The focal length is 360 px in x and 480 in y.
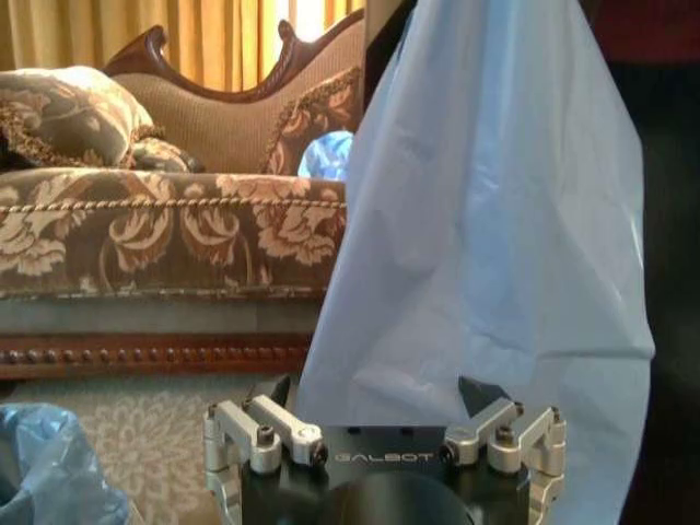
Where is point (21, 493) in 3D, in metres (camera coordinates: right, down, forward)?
(-0.346, 0.177, 0.372)

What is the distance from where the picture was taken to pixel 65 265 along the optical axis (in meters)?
0.787

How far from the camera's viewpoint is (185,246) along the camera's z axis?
32.70 inches

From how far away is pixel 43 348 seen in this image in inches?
34.52

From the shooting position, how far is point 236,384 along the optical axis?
1.052 m

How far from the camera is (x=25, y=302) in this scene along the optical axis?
2.820 ft

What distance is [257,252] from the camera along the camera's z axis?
33.86 inches

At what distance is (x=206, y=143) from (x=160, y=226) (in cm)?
87.7

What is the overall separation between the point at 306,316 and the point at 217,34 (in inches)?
71.04

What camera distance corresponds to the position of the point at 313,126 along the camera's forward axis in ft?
4.751

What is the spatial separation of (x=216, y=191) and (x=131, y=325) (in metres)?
0.352

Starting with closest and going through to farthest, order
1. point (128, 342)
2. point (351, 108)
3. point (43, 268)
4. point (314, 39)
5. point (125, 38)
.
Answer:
point (43, 268)
point (128, 342)
point (351, 108)
point (314, 39)
point (125, 38)

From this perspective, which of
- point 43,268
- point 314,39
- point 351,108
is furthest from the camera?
point 314,39

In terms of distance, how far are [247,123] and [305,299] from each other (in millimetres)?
1016

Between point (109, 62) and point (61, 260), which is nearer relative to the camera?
point (61, 260)

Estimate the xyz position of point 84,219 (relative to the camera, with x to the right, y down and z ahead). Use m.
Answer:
(-0.599, -0.084, 0.791)

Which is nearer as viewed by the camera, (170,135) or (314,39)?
(170,135)

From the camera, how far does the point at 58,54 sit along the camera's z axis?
6.890ft

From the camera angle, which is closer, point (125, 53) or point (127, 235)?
point (127, 235)

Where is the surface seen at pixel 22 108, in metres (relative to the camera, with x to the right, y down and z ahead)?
(-0.813, -0.296, 0.874)

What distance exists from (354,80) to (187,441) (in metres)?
1.219

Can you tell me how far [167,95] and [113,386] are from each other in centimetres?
104.0

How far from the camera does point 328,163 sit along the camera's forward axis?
123.6 cm
